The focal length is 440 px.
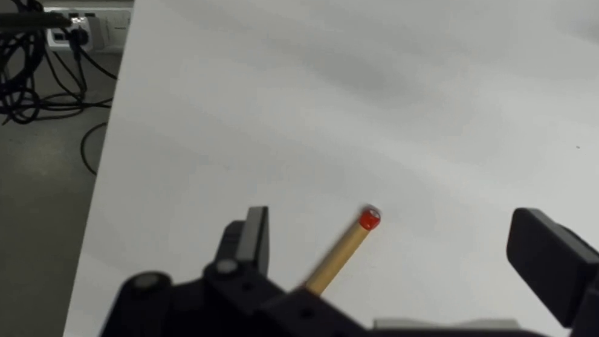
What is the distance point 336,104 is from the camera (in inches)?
11.83

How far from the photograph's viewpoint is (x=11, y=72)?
1.272 m

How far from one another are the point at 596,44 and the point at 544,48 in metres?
0.028

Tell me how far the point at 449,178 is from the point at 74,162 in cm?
135.0

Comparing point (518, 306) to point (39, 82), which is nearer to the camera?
point (518, 306)

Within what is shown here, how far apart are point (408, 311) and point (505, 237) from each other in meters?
0.095

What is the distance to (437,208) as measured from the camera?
1.019 feet

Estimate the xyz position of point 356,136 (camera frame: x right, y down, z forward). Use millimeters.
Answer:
(40, -22, 305)

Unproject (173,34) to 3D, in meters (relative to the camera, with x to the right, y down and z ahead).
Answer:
(-0.087, -0.093, 0.309)

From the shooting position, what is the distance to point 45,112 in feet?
4.415

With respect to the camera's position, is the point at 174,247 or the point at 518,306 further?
the point at 174,247

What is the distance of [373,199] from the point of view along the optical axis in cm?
31.9

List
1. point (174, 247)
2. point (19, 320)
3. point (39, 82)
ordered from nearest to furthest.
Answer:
point (174, 247) → point (39, 82) → point (19, 320)

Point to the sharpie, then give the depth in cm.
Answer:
(342, 254), 33.5 cm

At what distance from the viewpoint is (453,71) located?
10.90 inches

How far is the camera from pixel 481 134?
0.287m

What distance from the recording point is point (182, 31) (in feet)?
1.006

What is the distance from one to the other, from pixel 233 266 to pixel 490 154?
22.9 cm
